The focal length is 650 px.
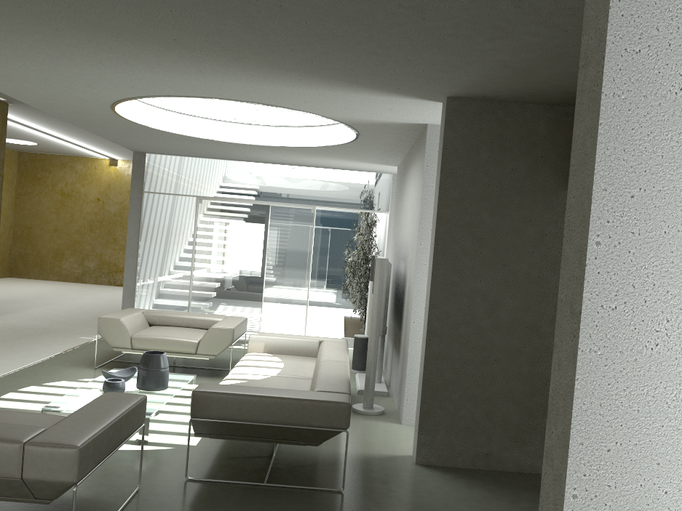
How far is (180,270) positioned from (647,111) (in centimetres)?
865

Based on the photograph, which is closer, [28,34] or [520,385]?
[28,34]

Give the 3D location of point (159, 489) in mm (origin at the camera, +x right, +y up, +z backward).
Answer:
(-1098, -1415, -3897)

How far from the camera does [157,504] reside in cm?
368

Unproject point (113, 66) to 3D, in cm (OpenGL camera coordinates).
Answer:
(-162, 135, -464)

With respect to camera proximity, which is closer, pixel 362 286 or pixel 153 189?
pixel 153 189

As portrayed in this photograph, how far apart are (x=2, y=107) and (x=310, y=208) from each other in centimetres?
487

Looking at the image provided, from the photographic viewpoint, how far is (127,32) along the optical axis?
12.5ft

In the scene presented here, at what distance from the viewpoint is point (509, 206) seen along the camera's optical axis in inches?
185

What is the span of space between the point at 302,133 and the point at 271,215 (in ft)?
7.33

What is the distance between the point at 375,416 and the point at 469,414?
1.45 m

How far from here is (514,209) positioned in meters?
4.70

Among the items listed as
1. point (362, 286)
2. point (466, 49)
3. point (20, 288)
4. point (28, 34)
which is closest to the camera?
point (466, 49)

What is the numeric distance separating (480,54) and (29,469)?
310 centimetres

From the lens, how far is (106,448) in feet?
10.6

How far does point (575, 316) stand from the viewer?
1799 mm

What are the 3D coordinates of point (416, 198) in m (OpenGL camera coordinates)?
(0.72, 0.55, -6.12)

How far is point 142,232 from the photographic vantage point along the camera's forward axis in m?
9.73

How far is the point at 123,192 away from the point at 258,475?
13.9m

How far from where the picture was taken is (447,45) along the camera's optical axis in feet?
11.6

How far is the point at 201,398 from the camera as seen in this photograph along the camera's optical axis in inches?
160

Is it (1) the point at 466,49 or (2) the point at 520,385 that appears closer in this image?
(1) the point at 466,49

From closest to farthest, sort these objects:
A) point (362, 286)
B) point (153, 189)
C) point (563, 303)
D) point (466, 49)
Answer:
point (563, 303)
point (466, 49)
point (153, 189)
point (362, 286)
